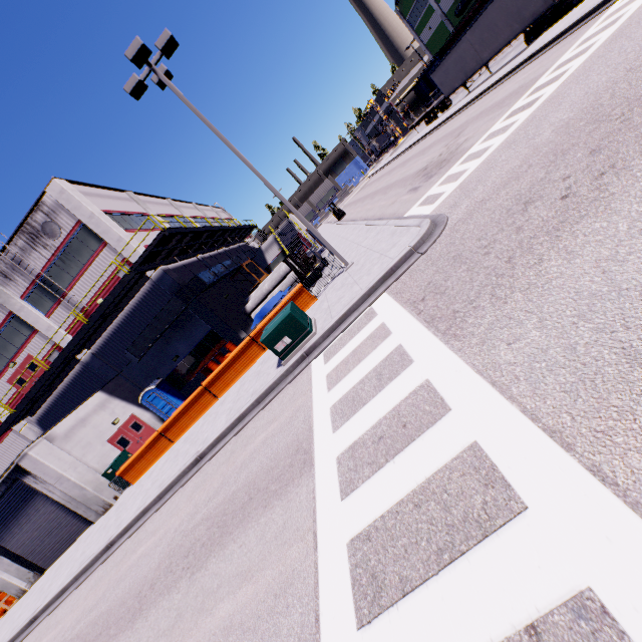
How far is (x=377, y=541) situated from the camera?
3.37 metres

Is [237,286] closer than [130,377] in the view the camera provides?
No

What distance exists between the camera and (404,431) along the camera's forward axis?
4.22 metres

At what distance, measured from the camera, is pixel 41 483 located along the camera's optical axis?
626 inches

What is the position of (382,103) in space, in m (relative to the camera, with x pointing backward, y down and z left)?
(-79.75, -53.96, -15.33)

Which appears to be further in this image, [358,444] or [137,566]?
[137,566]

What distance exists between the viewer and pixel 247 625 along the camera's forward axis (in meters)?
3.93

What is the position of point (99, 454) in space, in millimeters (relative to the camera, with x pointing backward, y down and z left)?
(-17719, 7392, 12209)

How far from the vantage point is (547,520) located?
7.83ft

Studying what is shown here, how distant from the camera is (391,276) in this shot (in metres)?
8.94

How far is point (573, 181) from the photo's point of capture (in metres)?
5.41

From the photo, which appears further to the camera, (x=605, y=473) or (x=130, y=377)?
(x=130, y=377)

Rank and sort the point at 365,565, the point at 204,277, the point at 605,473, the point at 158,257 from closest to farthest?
the point at 605,473 < the point at 365,565 < the point at 158,257 < the point at 204,277

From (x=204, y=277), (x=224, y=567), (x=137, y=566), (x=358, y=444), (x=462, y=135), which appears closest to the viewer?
(x=358, y=444)

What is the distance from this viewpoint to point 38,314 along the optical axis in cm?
2130

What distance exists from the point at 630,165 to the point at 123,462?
21.8 meters

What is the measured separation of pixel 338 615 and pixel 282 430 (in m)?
4.35

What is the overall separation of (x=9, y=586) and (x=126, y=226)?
2193 centimetres

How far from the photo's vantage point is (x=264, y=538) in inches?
194

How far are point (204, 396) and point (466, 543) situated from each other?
13.8m

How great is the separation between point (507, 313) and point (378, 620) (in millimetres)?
3706

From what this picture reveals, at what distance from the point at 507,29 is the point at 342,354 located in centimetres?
2637

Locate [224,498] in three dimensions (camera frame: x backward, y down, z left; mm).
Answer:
(-7148, 3943, 2156)
